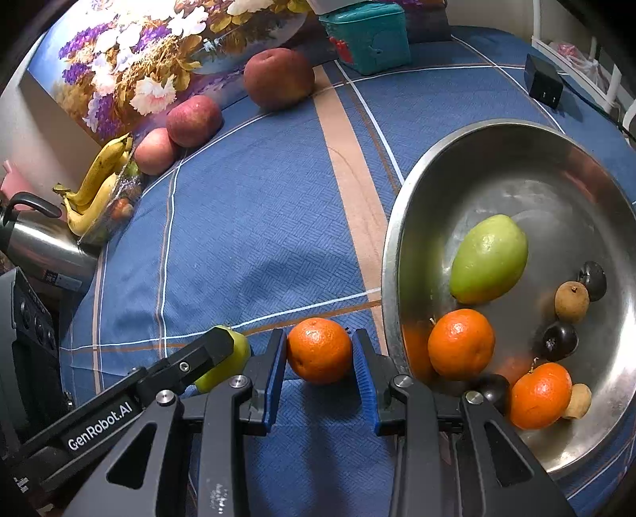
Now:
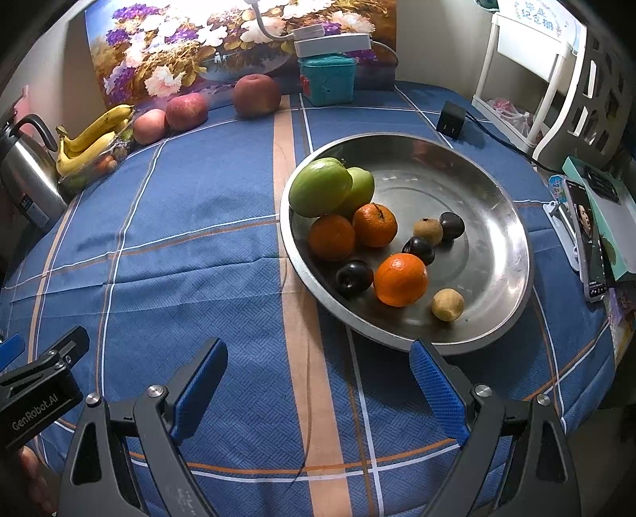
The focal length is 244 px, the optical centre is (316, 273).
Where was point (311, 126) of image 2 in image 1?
[373, 109]
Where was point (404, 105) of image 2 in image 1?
[476, 59]
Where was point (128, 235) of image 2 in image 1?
[167, 318]
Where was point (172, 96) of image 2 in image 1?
[169, 108]
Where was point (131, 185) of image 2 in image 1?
[153, 238]
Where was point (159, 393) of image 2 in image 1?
on the gripper
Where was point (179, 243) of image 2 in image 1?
hidden
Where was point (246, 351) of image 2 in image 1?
[352, 480]
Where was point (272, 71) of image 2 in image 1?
[288, 40]
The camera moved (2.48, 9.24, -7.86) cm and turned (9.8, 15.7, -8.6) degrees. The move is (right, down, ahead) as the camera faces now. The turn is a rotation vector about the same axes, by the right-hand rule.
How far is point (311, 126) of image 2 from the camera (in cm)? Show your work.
Same point in image 1: (373, 109)
Lens distortion: too large to triangulate
Depth ≈ 29.3 cm
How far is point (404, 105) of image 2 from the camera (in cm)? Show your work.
Same point in image 1: (476, 59)
Lens distortion: too large to triangulate
Depth ≈ 33.6 cm
